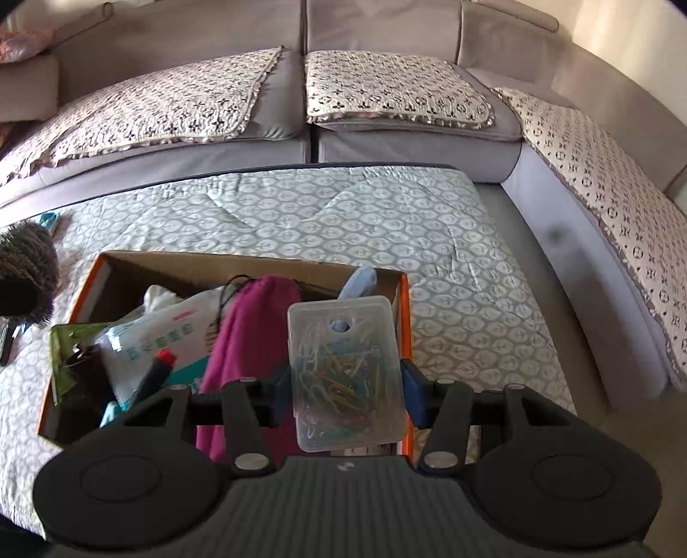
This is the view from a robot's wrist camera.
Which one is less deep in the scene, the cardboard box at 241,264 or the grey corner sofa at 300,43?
The cardboard box.

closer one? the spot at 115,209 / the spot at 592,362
Looks like the spot at 115,209.

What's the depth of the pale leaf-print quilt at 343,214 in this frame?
Roughly 40.9 centimetres from the viewpoint.

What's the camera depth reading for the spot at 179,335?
20.5 centimetres or so.

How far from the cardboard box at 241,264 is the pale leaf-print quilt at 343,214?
Estimated: 19.7 centimetres.

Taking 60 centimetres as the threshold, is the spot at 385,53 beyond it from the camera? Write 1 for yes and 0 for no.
1

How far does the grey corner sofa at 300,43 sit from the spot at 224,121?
Roughly 71.7 centimetres in a straight line.

